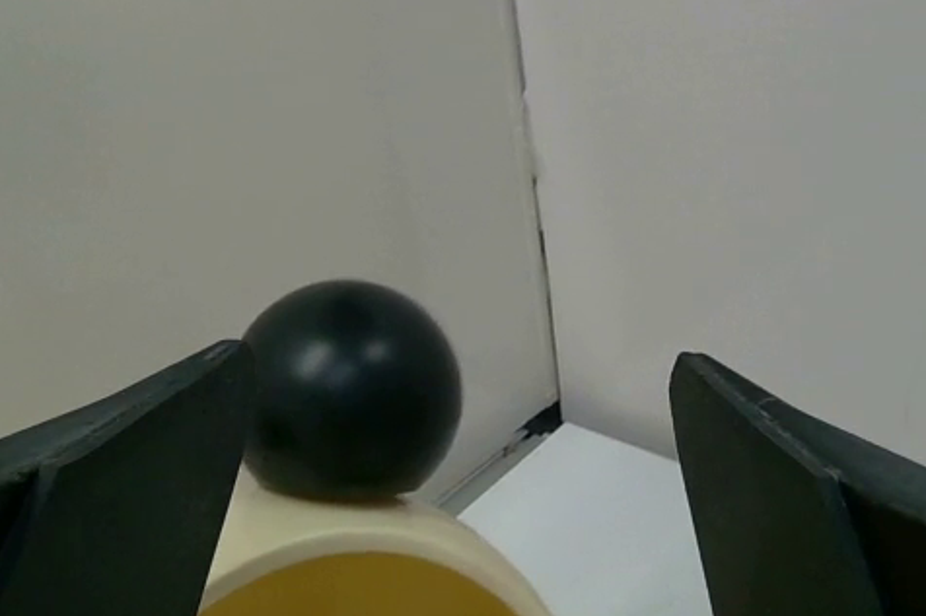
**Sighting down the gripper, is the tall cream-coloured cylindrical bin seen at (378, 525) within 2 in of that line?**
nope

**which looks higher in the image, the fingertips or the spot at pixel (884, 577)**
the fingertips

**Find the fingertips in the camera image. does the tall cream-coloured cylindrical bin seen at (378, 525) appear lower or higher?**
lower

